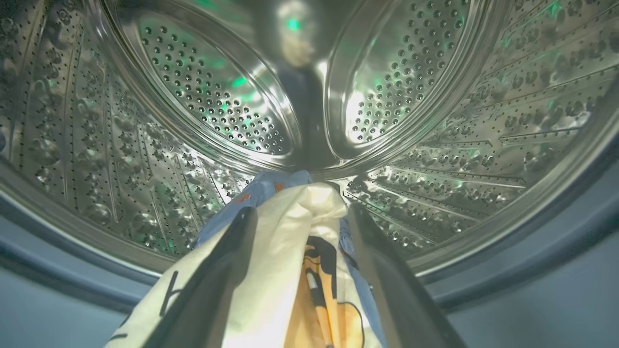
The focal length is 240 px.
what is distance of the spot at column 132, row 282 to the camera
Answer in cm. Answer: 17.2cm
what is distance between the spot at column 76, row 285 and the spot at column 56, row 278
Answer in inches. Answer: 0.5in
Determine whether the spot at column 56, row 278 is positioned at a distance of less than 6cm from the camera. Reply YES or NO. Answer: NO
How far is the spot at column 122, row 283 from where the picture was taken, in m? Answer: 0.166m
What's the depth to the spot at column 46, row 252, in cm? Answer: 13.7cm
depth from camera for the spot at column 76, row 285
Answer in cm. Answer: 14.5cm
